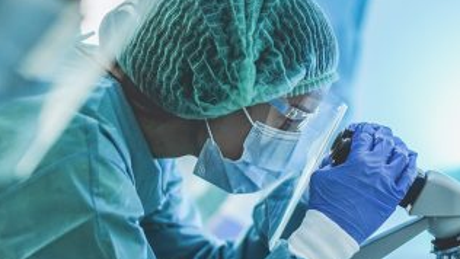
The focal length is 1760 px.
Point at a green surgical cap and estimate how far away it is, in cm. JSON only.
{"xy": [224, 40], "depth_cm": 205.5}
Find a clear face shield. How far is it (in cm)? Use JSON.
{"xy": [309, 152], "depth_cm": 218.4}
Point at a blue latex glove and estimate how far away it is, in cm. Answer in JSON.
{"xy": [364, 181], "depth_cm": 213.0}
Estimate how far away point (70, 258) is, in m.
1.98
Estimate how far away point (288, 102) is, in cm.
213.8
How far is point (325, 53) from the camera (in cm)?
211.7
